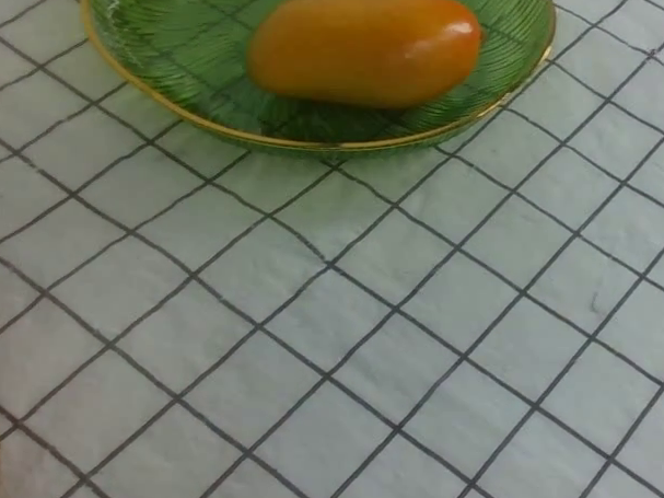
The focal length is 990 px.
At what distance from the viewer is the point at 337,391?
43.8 centimetres

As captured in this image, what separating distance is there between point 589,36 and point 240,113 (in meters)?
0.223

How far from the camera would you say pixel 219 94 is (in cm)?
54.7

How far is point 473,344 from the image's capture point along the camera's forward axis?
0.455m

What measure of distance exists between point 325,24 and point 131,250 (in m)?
0.145

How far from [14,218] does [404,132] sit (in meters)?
0.194

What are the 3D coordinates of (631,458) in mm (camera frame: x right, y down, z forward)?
(130, 91, 416)

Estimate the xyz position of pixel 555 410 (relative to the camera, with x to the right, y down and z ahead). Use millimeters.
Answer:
(99, 73, 432)

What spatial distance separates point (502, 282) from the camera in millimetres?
478

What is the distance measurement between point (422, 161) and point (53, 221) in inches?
7.29

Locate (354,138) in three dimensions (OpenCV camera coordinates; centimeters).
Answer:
(1.2, -5.8, 52.6)

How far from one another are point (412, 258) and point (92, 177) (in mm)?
164

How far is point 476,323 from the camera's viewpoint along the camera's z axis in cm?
46.3

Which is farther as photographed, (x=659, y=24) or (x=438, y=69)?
(x=659, y=24)

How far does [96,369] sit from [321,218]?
5.11 inches

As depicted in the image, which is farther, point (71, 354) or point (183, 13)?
point (183, 13)

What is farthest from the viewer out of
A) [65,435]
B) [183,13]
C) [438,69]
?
[183,13]

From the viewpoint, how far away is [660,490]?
406 mm

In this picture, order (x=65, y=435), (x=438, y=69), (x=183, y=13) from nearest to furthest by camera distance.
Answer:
(x=65, y=435)
(x=438, y=69)
(x=183, y=13)

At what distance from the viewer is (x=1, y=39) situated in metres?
0.579

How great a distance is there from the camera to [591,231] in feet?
1.636

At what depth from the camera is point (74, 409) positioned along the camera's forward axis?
433 mm

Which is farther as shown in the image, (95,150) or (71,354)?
(95,150)
